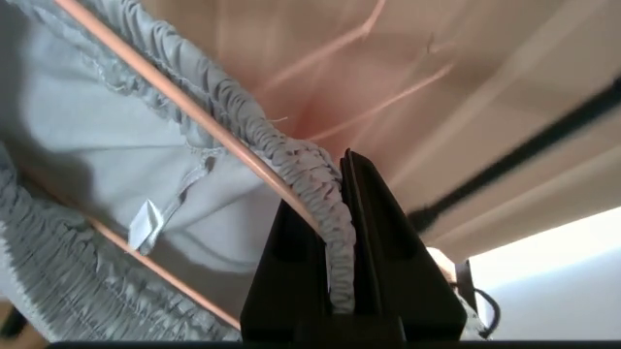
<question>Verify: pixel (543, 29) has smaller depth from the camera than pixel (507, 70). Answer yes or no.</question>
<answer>Yes</answer>
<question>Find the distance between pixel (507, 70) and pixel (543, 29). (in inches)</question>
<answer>3.2 inches</answer>
